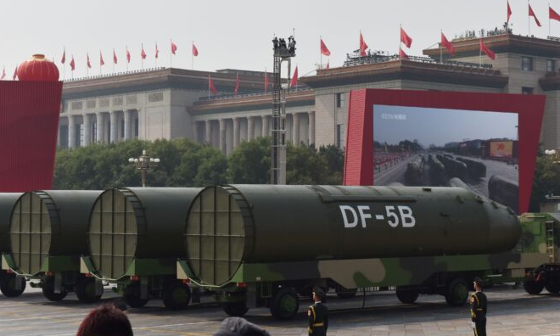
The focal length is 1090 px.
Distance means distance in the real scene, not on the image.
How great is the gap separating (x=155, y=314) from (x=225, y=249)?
461cm

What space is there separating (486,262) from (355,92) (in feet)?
140

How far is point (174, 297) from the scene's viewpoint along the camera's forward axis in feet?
113

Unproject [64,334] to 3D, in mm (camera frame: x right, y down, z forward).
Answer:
(-5608, 4330, 28335)

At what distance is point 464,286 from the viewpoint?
35295 millimetres

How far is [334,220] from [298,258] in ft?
5.24

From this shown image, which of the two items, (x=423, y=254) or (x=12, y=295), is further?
(x=12, y=295)

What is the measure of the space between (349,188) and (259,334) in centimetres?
2796

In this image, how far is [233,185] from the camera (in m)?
30.3

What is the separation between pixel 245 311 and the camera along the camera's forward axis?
3237cm

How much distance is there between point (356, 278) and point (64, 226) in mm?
10814

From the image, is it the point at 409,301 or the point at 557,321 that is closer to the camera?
the point at 557,321

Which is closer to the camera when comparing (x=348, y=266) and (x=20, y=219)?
(x=348, y=266)

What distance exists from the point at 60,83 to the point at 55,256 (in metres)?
32.0

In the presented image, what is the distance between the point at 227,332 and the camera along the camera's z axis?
16.6 feet

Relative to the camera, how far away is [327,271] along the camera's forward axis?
31108 mm

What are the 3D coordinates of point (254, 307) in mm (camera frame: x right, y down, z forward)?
(-721, 3887, 30352)

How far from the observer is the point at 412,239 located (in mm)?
33094

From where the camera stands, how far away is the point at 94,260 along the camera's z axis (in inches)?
1386

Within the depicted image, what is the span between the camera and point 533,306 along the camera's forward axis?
3531 centimetres

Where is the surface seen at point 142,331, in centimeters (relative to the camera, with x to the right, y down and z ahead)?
(-361, 430, 2874)
